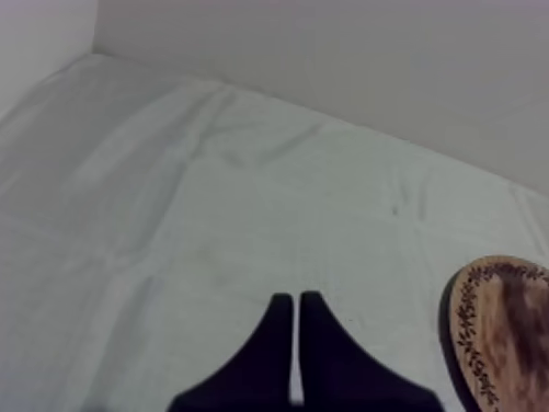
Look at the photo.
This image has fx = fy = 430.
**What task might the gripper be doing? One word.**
Reaching

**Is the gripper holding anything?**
No, it looks empty.

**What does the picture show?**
A dark gripper is above a pale, creased cloth-like surface, with a rounded brown item with a dark patterned border partly in view at the right.

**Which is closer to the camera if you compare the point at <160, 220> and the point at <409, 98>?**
point at <160, 220>

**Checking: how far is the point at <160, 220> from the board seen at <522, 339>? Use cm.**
39.5

